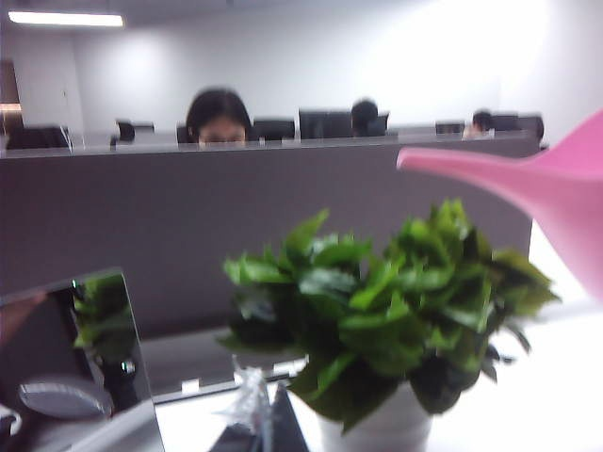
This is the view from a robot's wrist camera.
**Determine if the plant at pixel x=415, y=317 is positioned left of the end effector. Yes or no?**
no

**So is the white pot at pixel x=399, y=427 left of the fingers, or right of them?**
right

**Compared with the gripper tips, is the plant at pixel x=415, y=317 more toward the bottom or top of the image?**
top

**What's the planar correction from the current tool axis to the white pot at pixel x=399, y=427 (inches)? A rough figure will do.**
right by 4 inches, then down by 12 inches

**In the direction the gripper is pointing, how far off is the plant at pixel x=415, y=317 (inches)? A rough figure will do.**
about 7 inches

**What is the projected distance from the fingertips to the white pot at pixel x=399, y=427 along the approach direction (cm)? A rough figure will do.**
about 22 centimeters

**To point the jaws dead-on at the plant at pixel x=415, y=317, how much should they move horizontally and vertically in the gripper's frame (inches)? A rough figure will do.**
right by 3 inches, then down by 5 inches

